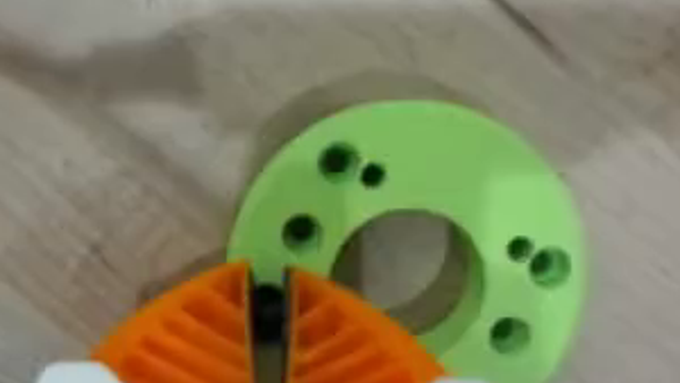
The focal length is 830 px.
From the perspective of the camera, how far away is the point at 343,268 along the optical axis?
0.725ft

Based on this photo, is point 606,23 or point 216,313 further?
point 606,23

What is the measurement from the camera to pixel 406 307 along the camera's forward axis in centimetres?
22.3

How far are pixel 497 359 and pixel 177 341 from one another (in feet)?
0.270

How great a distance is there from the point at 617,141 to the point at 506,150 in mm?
41

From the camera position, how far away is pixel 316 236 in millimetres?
207

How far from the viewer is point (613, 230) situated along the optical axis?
23.3cm

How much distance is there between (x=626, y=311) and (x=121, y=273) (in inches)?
5.44

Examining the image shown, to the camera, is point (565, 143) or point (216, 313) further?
point (565, 143)

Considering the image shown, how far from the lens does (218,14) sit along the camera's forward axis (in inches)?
8.59

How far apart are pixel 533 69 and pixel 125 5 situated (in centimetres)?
10.8

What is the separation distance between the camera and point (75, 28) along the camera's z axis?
214 millimetres

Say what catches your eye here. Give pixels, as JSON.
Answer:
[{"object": "bright green ring disc", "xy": [413, 252]}, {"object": "small dark screw", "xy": [264, 313]}]

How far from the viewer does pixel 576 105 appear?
230 millimetres

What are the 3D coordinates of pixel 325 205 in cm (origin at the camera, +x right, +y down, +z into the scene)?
(-0.4, 0.3, 20.3)

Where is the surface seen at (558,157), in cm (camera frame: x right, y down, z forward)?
(5.8, -0.9, 23.0)

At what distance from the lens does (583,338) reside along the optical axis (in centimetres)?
23.3
